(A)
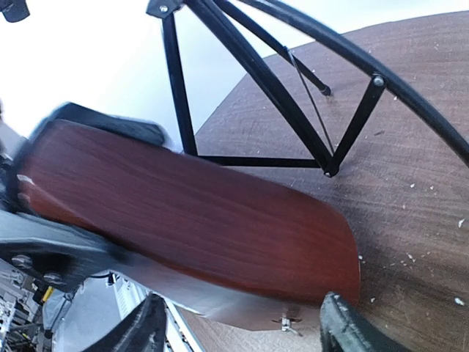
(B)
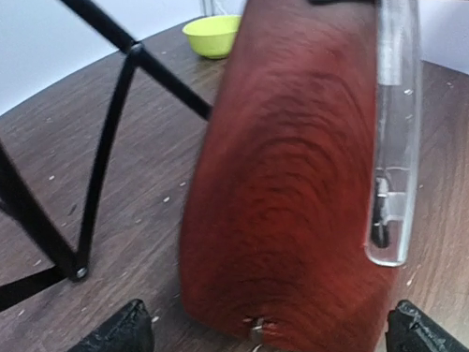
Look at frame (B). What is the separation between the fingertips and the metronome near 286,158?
Something like 2.1 in.
